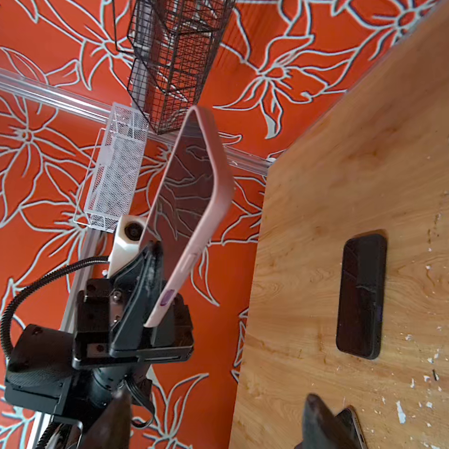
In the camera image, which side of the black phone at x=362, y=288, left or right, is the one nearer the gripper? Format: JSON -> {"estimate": "left"}
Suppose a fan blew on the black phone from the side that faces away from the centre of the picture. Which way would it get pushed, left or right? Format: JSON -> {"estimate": "left"}
